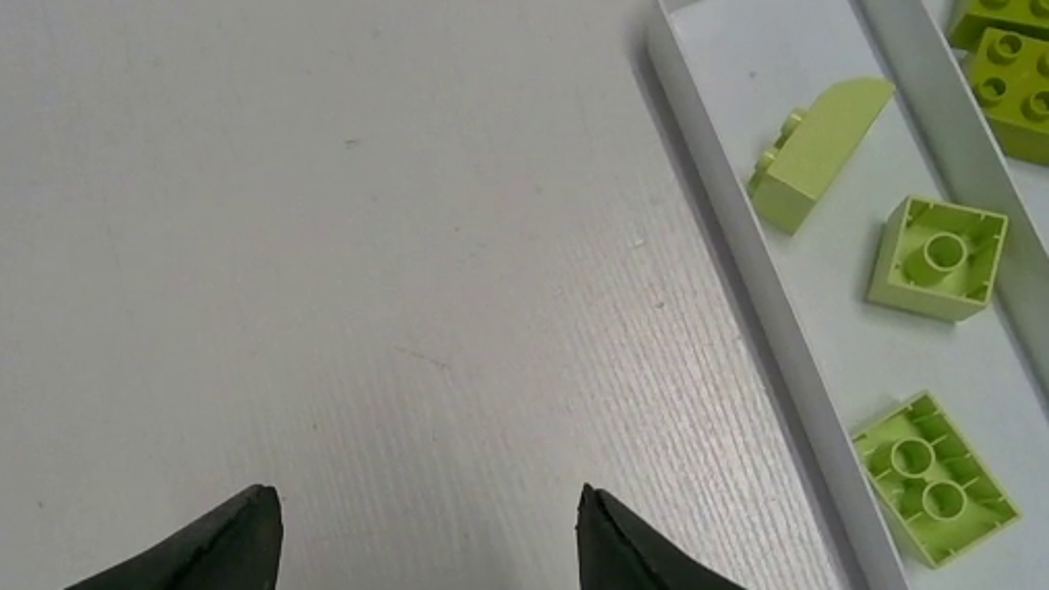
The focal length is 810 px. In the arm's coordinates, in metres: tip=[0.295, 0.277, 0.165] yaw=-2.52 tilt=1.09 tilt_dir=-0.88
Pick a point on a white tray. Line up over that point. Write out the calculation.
White tray: at (754, 38)
Spot straight below the gripper: (499, 542)
Gap right in the image ≈ 0.100 m
Gap up in the image ≈ 0.187 m
Image right, in the arm's axes = (cos(yaw), sin(yaw)) = (cos(-2.52), sin(-2.52)) = (-0.813, -0.582)
Image up, in the arm's axes = (-sin(yaw), cos(yaw)) = (0.582, -0.813)
Move = gap right × image right + gap up × image up = 0.100 × (-0.813, -0.582) + 0.187 × (0.582, -0.813) = (0.028, -0.210) m
Target = tip + move = (0.295, 0.277) + (0.028, -0.210) = (0.323, 0.067) m
Length of the move = √(0.028² + (-0.210)²) = 0.212 m
Lined up to begin with (within 0.02 m)? 0.212 ≥ 0.02, so no
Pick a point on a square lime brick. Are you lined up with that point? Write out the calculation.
Square lime brick: at (938, 266)
Spot straight below the gripper: (499, 542)
Gap right in the image ≈ 0.153 m
Gap up in the image ≈ 0.091 m
Image right, in the arm's axes = (cos(yaw), sin(yaw)) = (cos(-2.52), sin(-2.52)) = (-0.813, -0.582)
Image up, in the arm's axes = (-sin(yaw), cos(yaw)) = (0.582, -0.813)
Move = gap right × image right + gap up × image up = 0.153 × (-0.813, -0.582) + 0.091 × (0.582, -0.813) = (-0.071, -0.163) m
Target = tip + move = (0.295, 0.277) + (-0.071, -0.163) = (0.224, 0.114) m
Length of the move = √((-0.071)² + (-0.163)²) = 0.178 m
Lined up (within 0.02 m)? 0.178 ≥ 0.02, so no
